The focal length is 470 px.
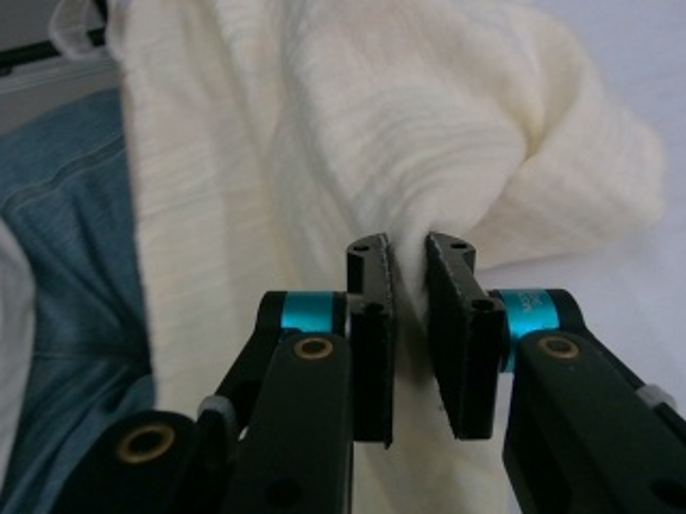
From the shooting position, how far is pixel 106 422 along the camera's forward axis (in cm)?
24.6

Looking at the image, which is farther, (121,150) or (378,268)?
(121,150)

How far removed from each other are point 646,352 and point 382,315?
110 millimetres

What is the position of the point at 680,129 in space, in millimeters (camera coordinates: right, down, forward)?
(133, -50, 178)

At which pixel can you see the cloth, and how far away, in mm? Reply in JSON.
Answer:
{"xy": [333, 129], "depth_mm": 161}

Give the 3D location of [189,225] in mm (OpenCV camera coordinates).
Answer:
(-60, -12, 184)

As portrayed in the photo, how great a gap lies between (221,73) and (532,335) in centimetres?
20.3

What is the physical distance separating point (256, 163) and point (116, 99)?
204 millimetres

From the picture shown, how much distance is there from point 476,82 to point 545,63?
26 millimetres

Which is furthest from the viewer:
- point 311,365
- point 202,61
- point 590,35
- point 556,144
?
point 202,61

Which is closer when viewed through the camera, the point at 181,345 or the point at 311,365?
the point at 311,365

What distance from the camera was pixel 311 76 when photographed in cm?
17.0

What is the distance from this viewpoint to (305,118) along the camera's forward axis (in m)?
0.167

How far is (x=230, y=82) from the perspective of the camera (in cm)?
22.0

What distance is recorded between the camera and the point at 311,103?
0.166 m

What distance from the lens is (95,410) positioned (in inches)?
10.01

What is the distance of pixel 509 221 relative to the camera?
14.2cm

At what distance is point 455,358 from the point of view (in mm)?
82
